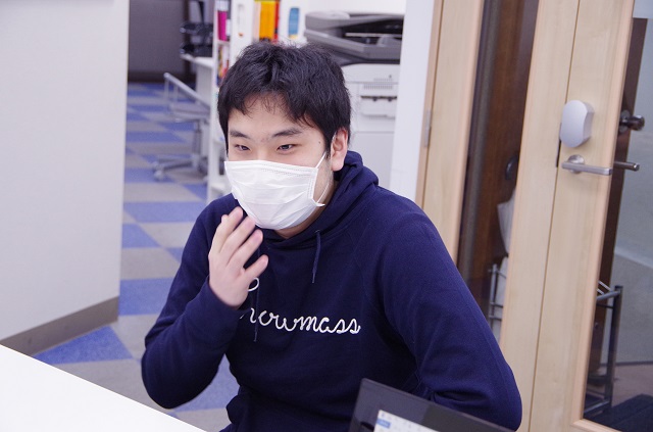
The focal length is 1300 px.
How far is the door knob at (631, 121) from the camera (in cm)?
430.0
